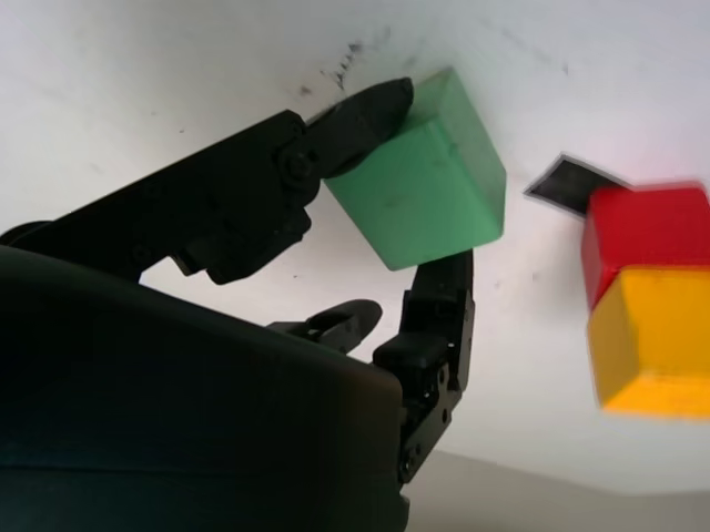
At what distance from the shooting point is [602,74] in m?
0.164

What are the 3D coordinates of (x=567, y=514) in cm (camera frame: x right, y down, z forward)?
(42.8, 52.3, 91.1)

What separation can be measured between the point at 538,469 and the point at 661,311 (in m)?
0.698

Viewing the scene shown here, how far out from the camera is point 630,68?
16.0 centimetres

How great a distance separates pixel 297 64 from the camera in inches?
7.02

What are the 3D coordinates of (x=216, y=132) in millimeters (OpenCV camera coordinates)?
(-73, -66, 214)

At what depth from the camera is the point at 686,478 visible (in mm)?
649

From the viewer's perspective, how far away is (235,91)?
193mm

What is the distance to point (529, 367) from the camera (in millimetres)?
401

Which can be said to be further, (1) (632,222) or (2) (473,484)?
(2) (473,484)

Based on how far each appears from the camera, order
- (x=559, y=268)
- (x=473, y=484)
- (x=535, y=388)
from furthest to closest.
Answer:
1. (x=473, y=484)
2. (x=535, y=388)
3. (x=559, y=268)

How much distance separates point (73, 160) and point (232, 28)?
0.465 feet

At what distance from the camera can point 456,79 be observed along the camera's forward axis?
0.535 ft

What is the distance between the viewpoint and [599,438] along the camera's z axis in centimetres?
54.5

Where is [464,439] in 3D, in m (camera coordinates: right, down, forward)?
(0.151, 0.260, 0.655)

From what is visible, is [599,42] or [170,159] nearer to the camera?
[599,42]

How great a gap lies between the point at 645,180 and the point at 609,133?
1.43 inches

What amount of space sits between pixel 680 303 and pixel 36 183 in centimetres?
35.0

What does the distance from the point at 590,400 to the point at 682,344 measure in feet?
1.072

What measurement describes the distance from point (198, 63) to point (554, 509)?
1.032m

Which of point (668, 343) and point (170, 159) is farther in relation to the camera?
point (170, 159)

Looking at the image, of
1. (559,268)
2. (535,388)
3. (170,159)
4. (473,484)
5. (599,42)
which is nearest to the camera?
(599,42)

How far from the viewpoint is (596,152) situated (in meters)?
0.193
